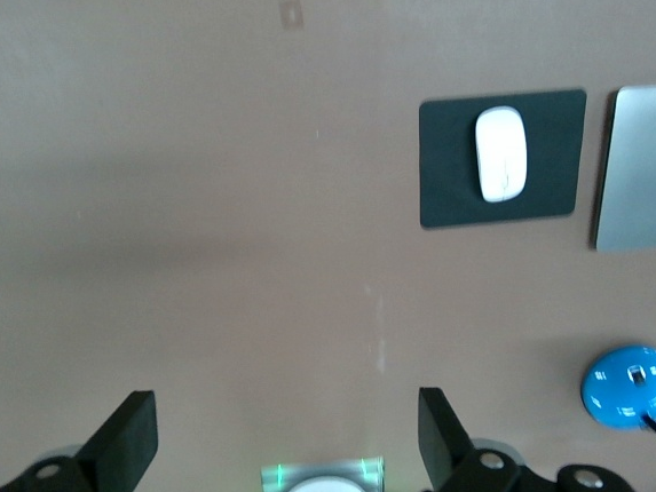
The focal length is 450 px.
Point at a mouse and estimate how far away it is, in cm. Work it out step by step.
Location: (500, 127)
Edges: (498, 106), (505, 200)
Size in the image = √((505 − 498)² + (200 − 106)²) = 94 px
True size ≈ 11.5 cm
Depth = focal length × true size ÷ size in the image = 450 × 11.5 ÷ 94 = 55.1 cm
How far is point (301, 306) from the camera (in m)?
0.603
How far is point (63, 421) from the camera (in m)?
0.641
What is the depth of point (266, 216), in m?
0.559
